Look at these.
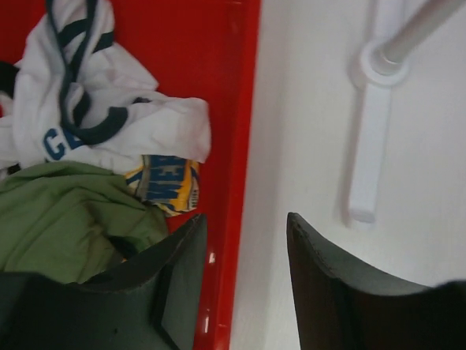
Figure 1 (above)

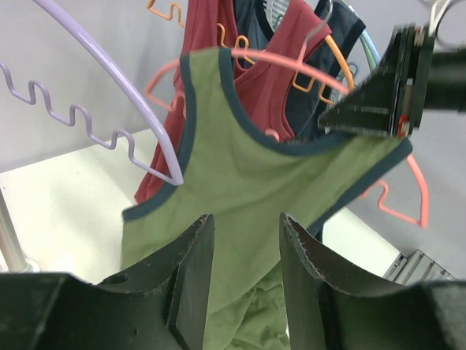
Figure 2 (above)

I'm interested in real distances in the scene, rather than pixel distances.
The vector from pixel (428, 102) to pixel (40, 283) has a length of 33cm.
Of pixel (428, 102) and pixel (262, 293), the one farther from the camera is pixel (262, 293).
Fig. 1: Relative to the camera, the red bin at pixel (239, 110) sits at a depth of 27cm.
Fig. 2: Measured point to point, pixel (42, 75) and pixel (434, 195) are 90cm apart.
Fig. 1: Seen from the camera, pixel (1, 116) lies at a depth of 33cm.
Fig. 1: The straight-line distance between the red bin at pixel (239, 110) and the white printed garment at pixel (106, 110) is 14cm.
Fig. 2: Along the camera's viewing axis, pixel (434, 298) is 3cm out.
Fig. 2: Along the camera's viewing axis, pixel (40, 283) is 3cm out.
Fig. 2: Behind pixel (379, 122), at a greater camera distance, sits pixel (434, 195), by 40cm.
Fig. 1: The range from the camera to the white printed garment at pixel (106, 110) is 31cm.
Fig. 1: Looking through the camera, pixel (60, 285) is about 4cm away.
